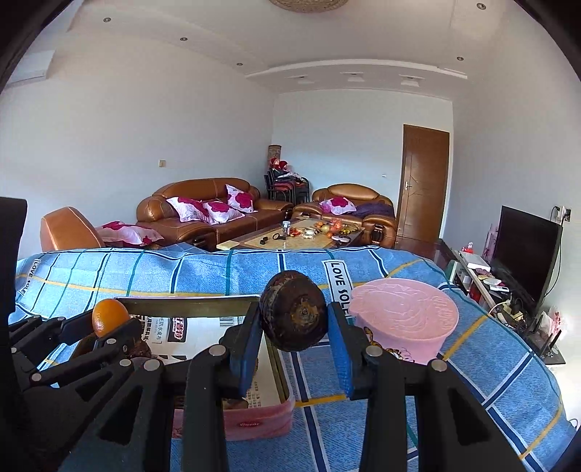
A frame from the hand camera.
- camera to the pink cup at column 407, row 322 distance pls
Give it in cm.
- Around 15.1 centimeters
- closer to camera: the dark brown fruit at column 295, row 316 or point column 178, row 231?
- The dark brown fruit at column 295, row 316
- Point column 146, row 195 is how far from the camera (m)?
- Around 2.136 meters
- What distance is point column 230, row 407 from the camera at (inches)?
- Around 4.8 inches
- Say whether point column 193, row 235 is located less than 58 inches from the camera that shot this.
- Nope
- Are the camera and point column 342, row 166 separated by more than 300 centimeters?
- Yep
